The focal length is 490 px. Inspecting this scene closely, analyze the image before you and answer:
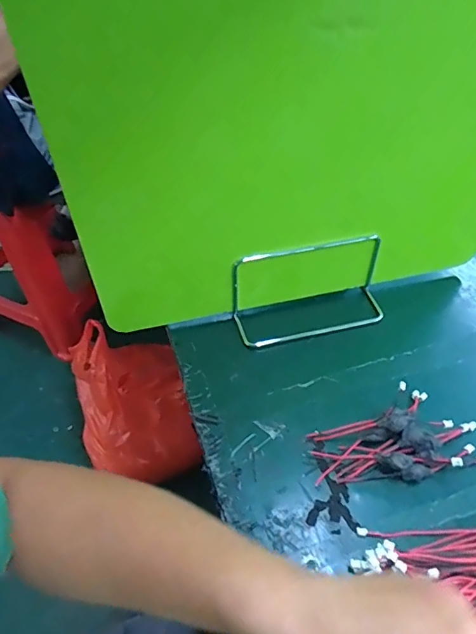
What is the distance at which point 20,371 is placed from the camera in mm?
1281

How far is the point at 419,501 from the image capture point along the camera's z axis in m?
0.378

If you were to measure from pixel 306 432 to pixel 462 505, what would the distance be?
5.15 inches

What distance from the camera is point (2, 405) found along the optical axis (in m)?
1.220

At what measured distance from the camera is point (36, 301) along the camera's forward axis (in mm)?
1215

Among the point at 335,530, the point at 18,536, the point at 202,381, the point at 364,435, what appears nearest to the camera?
the point at 18,536

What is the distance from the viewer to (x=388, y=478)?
15.34 inches

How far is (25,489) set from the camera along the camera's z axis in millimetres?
299

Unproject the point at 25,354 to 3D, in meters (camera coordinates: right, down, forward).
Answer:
(-0.575, 0.102, 1.311)

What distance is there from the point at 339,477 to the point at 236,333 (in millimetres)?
171

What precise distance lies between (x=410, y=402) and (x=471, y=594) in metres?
0.152

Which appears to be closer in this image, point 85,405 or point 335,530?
point 335,530

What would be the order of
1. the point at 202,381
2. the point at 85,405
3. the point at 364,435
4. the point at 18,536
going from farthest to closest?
the point at 85,405
the point at 202,381
the point at 364,435
the point at 18,536

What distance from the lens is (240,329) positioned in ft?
1.604

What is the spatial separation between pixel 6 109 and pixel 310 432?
2.909 feet

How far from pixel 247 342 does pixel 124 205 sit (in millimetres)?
173

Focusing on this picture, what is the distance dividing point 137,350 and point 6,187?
20.81 inches

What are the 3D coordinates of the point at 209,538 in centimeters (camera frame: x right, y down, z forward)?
(-1.5, 12.1, 26.4)

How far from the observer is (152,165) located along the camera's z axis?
37.9cm

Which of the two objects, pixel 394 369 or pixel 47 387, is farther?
pixel 47 387

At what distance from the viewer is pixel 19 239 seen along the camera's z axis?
108.1cm

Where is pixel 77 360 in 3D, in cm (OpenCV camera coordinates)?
(-34.4, 9.3, 103.7)

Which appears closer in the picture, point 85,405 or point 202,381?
point 202,381
